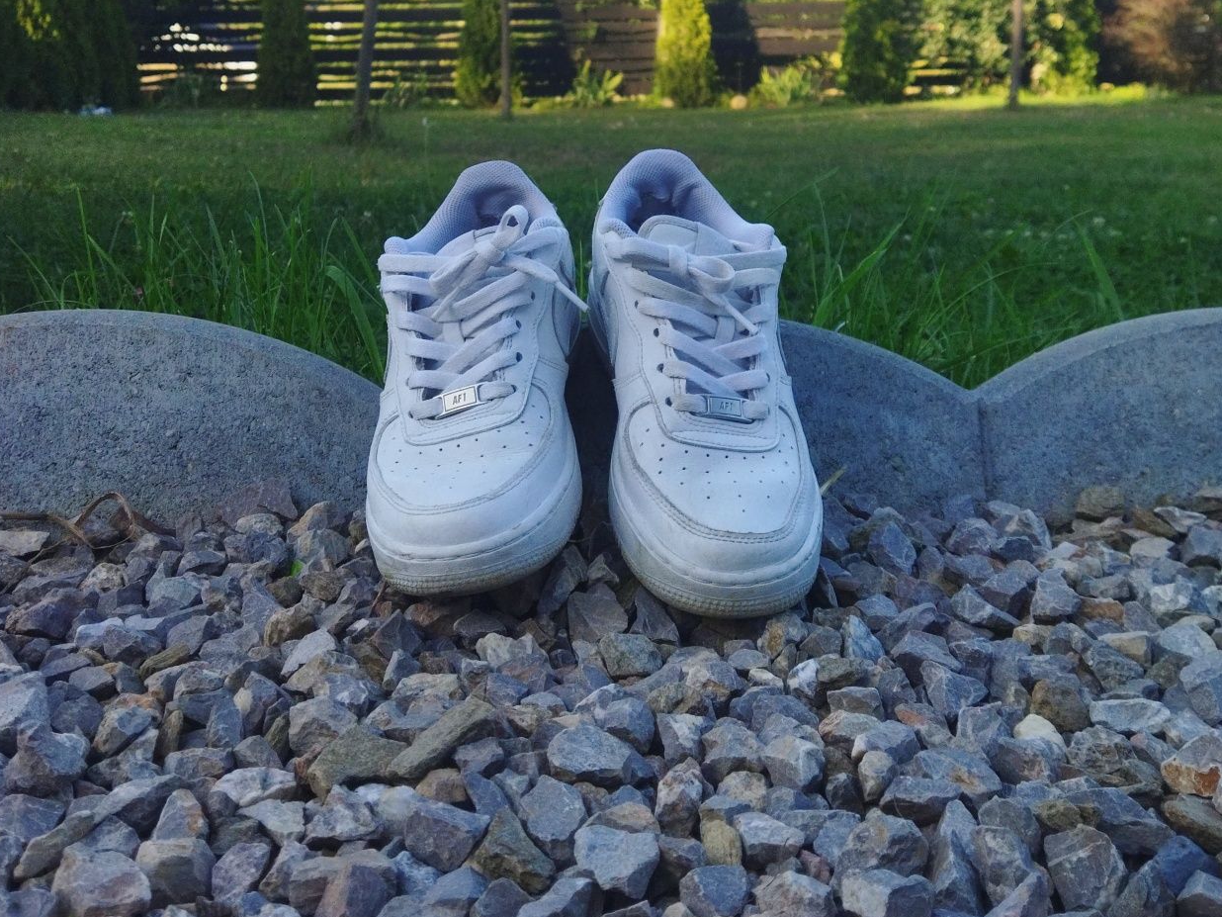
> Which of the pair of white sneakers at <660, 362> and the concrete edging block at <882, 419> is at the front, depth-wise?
the pair of white sneakers
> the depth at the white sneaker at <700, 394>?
922 millimeters
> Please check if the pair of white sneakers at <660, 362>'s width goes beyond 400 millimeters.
nope
